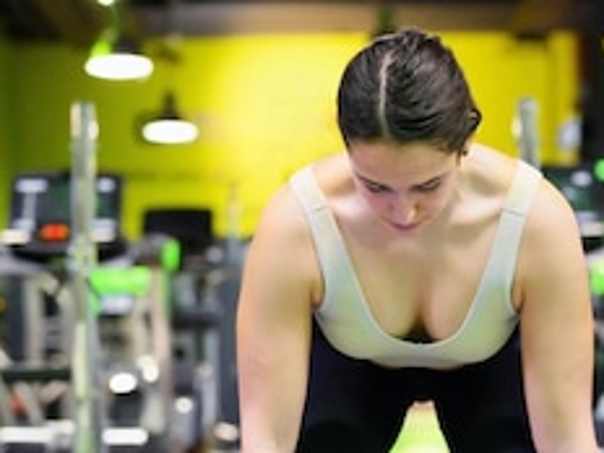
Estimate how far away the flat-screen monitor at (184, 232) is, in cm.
891.4
